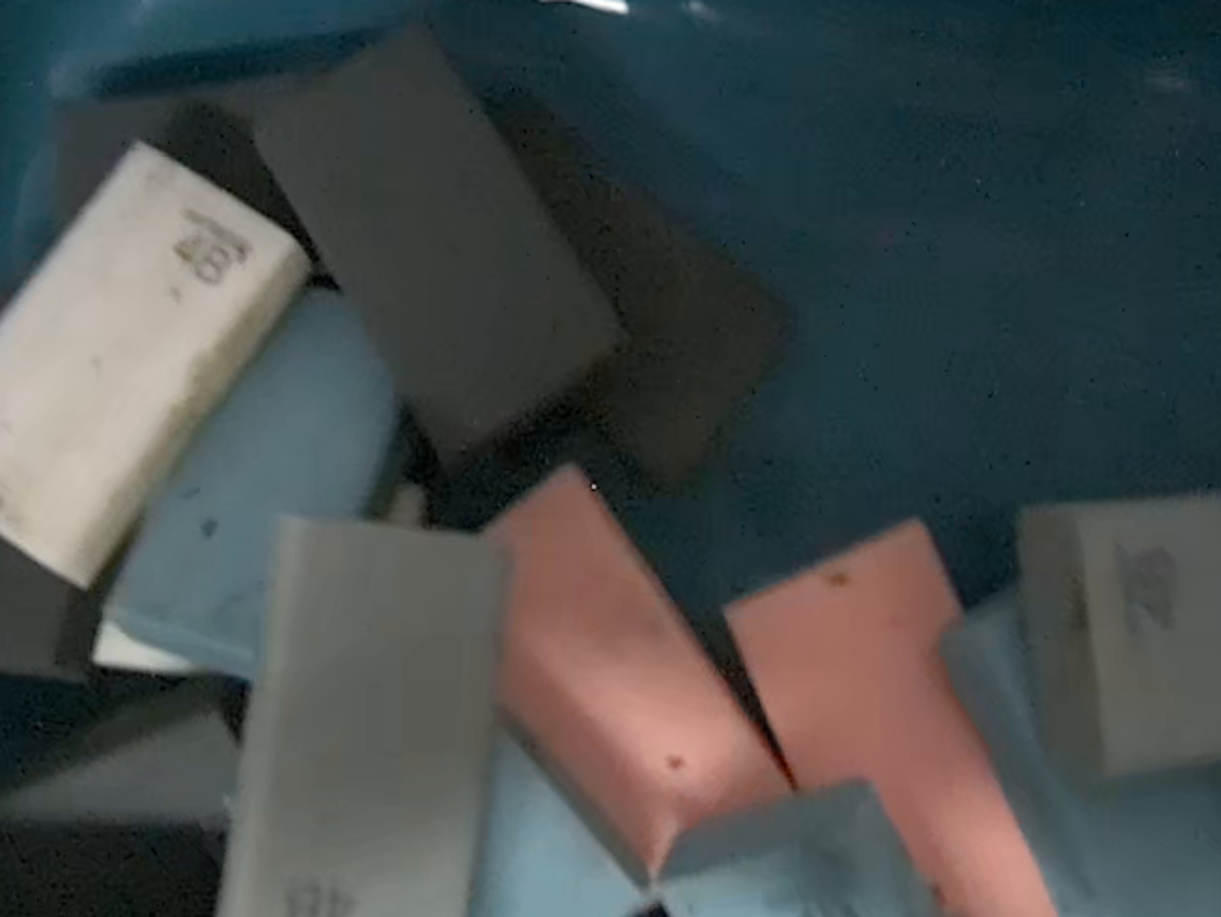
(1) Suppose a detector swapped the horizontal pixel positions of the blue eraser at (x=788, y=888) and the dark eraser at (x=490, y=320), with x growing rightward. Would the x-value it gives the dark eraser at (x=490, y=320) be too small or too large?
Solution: too large
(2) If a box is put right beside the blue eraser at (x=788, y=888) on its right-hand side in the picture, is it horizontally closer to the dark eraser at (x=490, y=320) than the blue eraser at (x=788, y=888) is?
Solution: no
